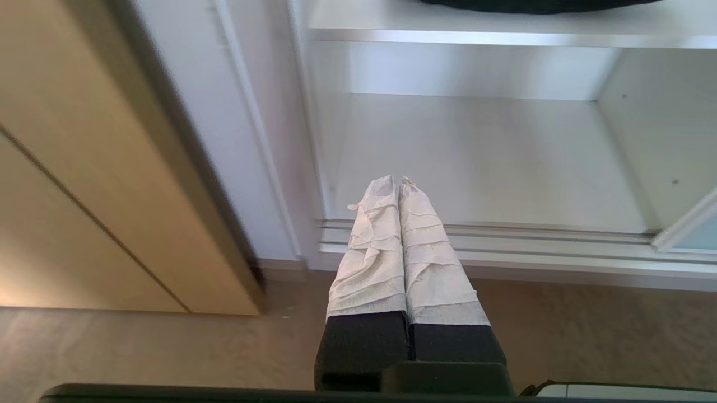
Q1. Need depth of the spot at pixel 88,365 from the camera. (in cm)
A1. Around 74.5 cm

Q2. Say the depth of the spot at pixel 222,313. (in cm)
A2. Around 78.3 cm

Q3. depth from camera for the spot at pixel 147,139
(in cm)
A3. Around 37.1 cm

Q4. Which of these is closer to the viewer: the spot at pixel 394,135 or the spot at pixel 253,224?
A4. The spot at pixel 253,224

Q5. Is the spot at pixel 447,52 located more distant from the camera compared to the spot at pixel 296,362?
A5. Yes

